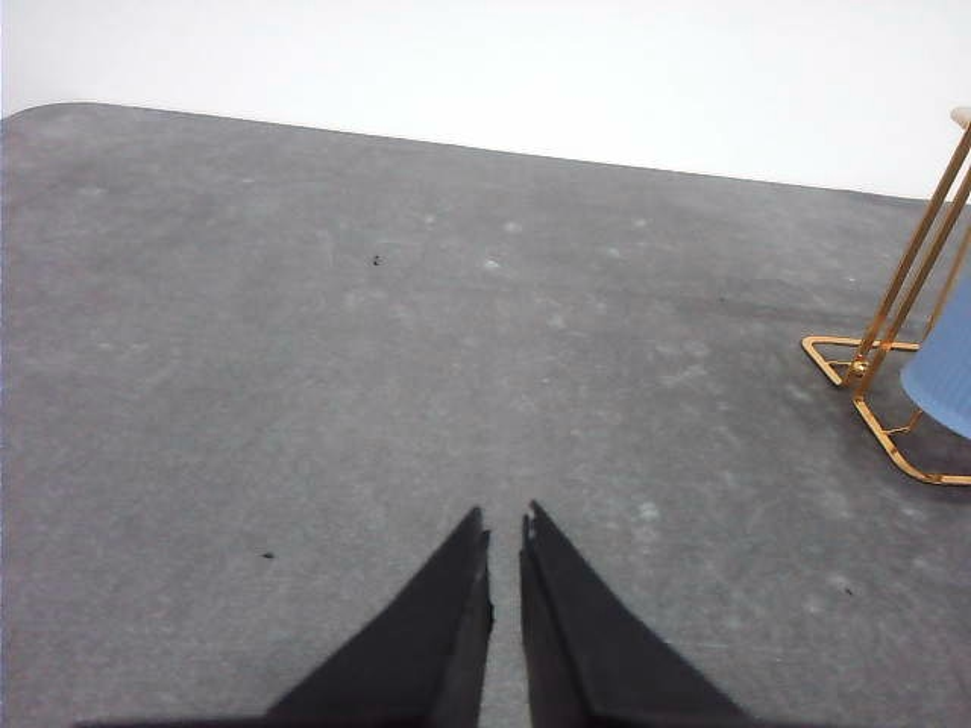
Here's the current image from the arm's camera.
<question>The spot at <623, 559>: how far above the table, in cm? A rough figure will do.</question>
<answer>0</answer>
